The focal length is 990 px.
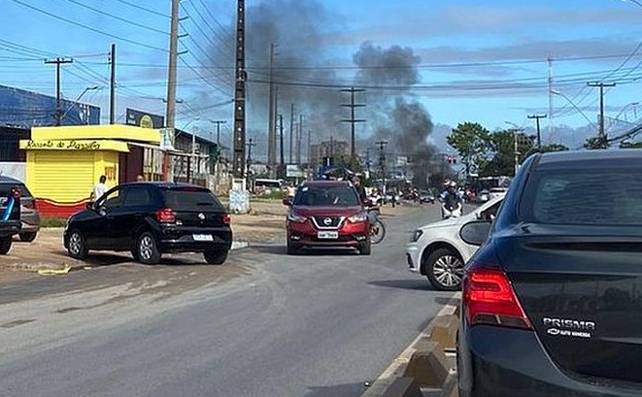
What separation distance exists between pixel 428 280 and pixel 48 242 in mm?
11935

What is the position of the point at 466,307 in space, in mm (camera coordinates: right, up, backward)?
(622, -464, -4205)

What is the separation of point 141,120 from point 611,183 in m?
60.3

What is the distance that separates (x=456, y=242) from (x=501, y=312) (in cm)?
1039

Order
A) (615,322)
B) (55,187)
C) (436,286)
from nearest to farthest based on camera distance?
(615,322), (436,286), (55,187)

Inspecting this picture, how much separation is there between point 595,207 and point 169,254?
1601 cm

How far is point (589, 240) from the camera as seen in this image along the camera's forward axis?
3951 millimetres

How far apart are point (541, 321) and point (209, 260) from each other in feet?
52.0

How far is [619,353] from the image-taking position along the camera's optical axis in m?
3.76

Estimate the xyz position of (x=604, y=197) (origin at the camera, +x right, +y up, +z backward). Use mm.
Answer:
(1316, 4, -4564)

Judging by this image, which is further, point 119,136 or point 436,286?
point 119,136

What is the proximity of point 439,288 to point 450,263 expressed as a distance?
0.42 metres

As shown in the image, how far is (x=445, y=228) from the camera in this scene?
14.5 meters

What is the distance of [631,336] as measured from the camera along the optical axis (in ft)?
12.3

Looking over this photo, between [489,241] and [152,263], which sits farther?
[152,263]

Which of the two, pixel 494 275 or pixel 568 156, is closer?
pixel 494 275

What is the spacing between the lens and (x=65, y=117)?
70097 mm

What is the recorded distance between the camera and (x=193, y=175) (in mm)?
63629

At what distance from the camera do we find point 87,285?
1479 cm

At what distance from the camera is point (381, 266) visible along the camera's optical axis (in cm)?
1918

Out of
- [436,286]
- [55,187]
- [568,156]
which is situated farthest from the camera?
[55,187]

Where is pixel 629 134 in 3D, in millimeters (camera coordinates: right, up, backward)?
(15194, 3154, -48393)

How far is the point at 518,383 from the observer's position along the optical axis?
3817mm
